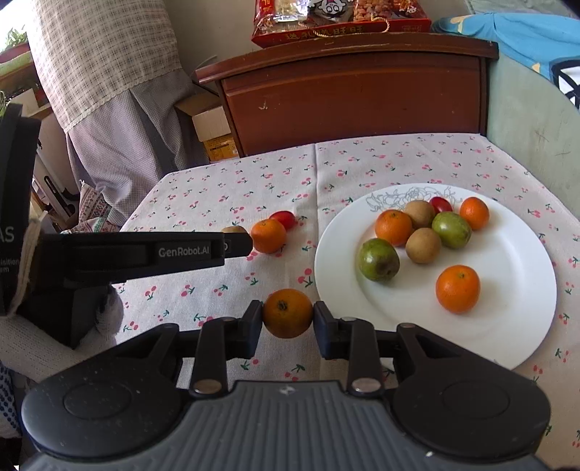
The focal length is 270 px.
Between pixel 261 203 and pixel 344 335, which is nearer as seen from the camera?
pixel 344 335

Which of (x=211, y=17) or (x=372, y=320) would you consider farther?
(x=211, y=17)

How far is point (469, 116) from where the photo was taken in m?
0.333

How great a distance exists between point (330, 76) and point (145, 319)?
39.5 centimetres

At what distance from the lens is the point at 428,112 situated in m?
0.348

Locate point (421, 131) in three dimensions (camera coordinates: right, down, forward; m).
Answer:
(0.220, -0.182, 0.372)

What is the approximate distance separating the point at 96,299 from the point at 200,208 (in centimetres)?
23.6

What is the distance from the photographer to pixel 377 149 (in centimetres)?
34.7

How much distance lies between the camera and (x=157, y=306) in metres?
0.226

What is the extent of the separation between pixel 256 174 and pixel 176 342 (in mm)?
316

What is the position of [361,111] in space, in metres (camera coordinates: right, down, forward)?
(0.116, -0.206, 0.373)

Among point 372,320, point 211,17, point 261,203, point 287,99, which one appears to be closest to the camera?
point 372,320

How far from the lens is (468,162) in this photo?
0.934 ft

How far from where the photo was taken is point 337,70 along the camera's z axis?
0.336 m

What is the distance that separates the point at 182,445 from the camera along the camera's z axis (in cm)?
3.7

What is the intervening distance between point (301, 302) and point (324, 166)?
0.251 meters

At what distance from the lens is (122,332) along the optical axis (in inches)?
8.24

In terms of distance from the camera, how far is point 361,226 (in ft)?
0.755

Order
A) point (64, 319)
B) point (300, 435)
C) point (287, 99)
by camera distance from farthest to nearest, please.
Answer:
1. point (287, 99)
2. point (64, 319)
3. point (300, 435)

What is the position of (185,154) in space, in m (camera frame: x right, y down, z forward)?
(-0.237, -0.209, 0.577)

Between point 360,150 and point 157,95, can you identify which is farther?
point 157,95

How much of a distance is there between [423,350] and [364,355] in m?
0.018

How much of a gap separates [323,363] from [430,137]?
0.364 m
